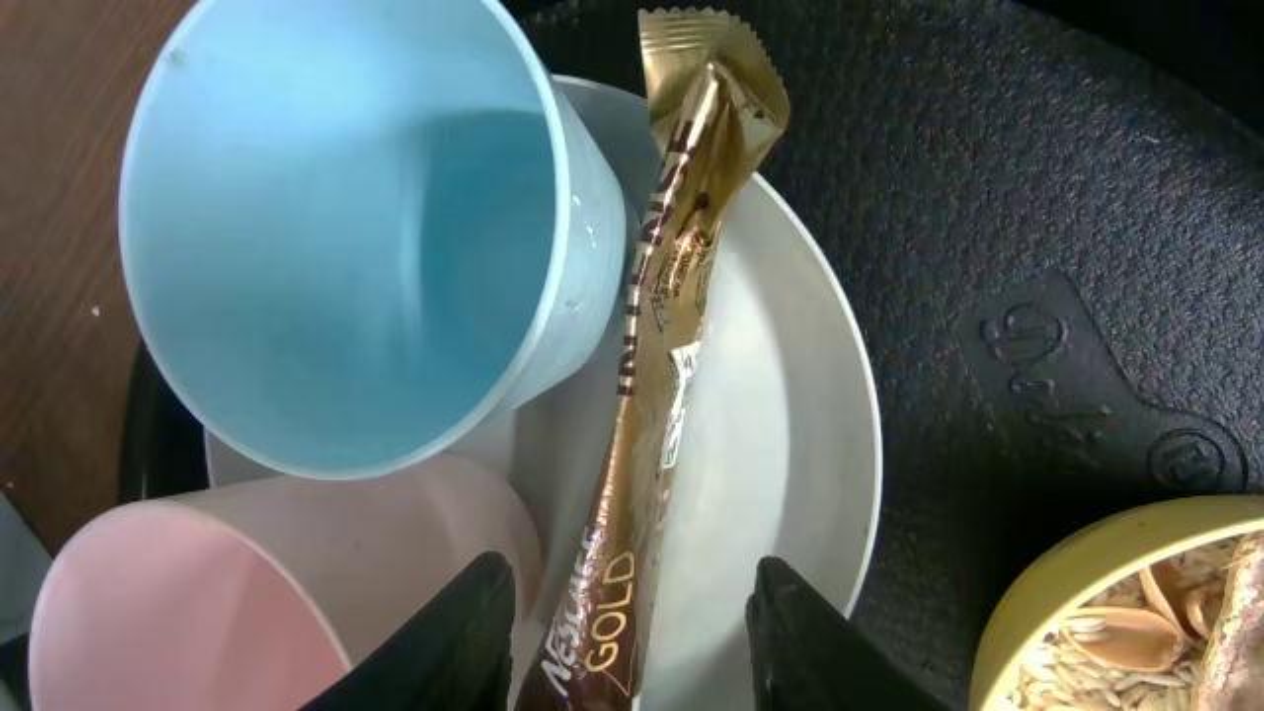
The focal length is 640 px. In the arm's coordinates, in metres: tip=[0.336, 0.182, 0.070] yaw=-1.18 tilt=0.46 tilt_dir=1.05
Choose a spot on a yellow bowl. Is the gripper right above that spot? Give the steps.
Yellow bowl: at (1152, 532)
Where the gripper would land: (713, 467)
Offset right in the image ≈ 0.089 m
Offset up in the image ≈ -0.001 m
Image right, in the arm's axes = (cos(yaw), sin(yaw)) = (cos(-1.18), sin(-1.18)) = (0.381, -0.925)
Image up, in the arm's axes = (-sin(yaw), cos(yaw)) = (0.925, 0.381)
Move = offset right × image right + offset up × image up = 0.089 × (0.381, -0.925) + (-0.001) × (0.925, 0.381) = (0.033, -0.083) m
Goal = tip + move = (0.336, 0.182) + (0.033, -0.083) = (0.369, 0.099) m
Distance to move = √(0.033² + (-0.083)²) = 0.089 m
Lined up (within 0.02 m)? 0.089 ≥ 0.02, so no
